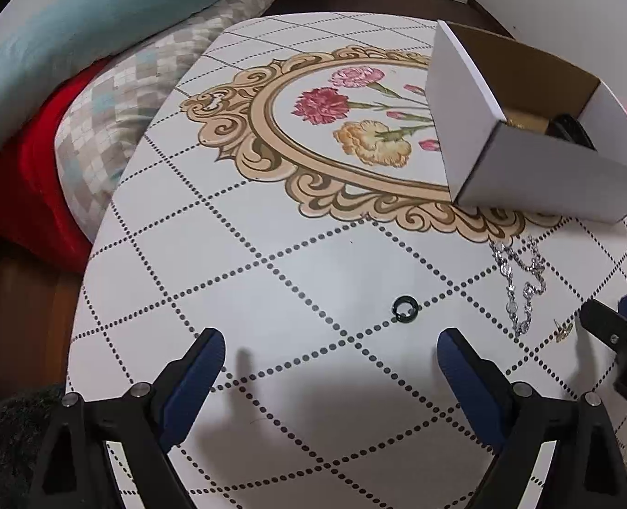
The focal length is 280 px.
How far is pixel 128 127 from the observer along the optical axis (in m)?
0.243

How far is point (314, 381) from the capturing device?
13.0 centimetres

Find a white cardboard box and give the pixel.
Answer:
(535, 163)

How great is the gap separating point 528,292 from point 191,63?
0.448m

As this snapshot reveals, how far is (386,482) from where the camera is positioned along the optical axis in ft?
0.346

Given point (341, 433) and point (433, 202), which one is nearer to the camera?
point (341, 433)

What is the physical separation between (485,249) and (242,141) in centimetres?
18.1

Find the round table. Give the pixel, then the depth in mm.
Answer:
(282, 260), 155 mm

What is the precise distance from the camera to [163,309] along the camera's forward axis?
0.151 meters

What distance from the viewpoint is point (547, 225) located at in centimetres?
14.6

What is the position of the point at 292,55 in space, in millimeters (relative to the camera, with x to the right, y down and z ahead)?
(-24, -204, 238)

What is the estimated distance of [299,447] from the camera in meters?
0.118

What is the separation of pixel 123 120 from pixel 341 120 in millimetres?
244

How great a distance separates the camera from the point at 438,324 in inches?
5.27

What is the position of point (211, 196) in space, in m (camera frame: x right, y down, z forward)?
(-0.068, -0.038, 0.177)

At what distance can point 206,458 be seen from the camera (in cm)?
11.7

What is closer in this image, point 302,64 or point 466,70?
point 466,70

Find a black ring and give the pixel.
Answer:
[404, 305]

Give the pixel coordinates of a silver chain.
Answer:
(522,288)

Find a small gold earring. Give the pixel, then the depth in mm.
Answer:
(563, 332), 119 mm

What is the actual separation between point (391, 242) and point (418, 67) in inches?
7.63

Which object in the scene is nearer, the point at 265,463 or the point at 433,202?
the point at 265,463
